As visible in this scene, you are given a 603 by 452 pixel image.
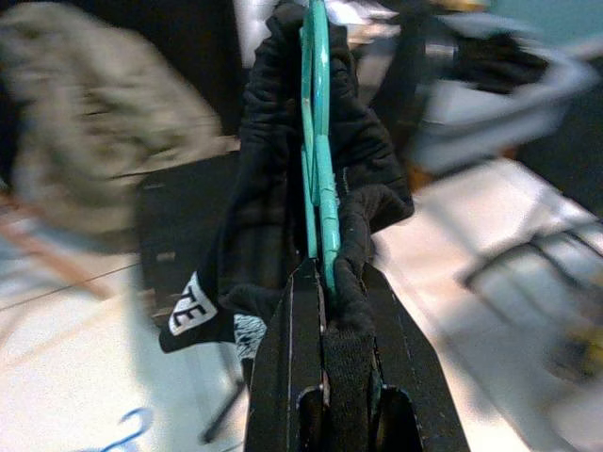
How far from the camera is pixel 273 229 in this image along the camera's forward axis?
164 millimetres

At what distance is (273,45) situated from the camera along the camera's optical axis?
0.162 meters

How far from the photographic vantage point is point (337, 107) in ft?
0.538

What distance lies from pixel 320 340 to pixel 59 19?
109.4cm

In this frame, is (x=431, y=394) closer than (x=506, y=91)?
Yes

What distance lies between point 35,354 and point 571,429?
1244mm

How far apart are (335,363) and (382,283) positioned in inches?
1.12

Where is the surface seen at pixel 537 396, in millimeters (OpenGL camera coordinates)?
(539, -402, -869)

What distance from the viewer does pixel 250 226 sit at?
0.166 m

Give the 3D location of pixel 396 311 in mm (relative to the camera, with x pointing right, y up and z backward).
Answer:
(20, -19, -80)

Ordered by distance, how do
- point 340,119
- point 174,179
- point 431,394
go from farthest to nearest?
point 174,179, point 340,119, point 431,394

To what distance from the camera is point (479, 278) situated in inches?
42.07

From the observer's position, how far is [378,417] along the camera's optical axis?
6.4 centimetres

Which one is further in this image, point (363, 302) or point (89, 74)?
point (89, 74)

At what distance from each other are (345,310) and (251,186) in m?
0.100

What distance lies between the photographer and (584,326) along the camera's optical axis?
2.587 ft

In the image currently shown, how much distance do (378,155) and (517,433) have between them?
927mm

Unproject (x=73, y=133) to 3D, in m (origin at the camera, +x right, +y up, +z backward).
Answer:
(-0.523, 0.201, -0.870)

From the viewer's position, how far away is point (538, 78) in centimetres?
105.4

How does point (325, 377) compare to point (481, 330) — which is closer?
point (325, 377)

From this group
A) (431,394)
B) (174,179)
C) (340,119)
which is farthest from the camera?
(174,179)

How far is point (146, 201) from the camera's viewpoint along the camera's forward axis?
785 millimetres

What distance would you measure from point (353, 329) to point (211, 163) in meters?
0.773
